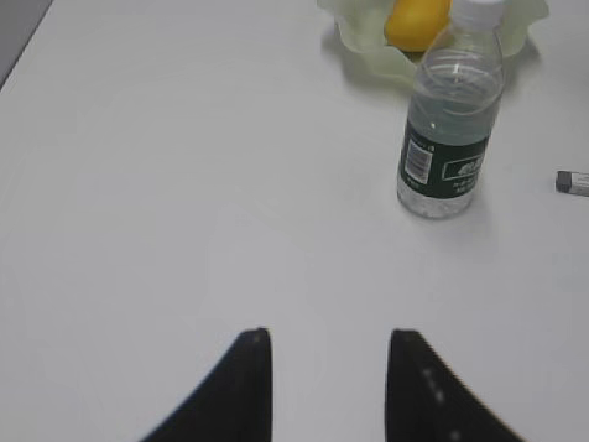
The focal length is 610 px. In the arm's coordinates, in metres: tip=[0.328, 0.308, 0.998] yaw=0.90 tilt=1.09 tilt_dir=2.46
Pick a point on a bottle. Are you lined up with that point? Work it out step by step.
Bottle: pixel (451, 121)
Spot straight below the gripper: below the image
Gap right in the image ~ 0.087 m
Gap up in the image ~ 0.249 m
Image right, in the arm's axes = (cos(yaw), sin(yaw)) = (cos(0.90), sin(0.90)) = (0.622, 0.783)
Image up, in the arm's axes = (-sin(yaw), cos(yaw)) = (-0.783, 0.622)
Move = gap right * image right + gap up * image up = 0.087 * (0.622, 0.783) + 0.249 * (-0.783, 0.622) = (-0.141, 0.223) m
Target = tip + move = (0.328, 0.308) + (-0.141, 0.223) = (0.187, 0.531) m
Distance to move = sqrt((-0.141)**2 + 0.223**2) = 0.264 m
Lined up (within 0.02 m)? 0.264 >= 0.02, so no
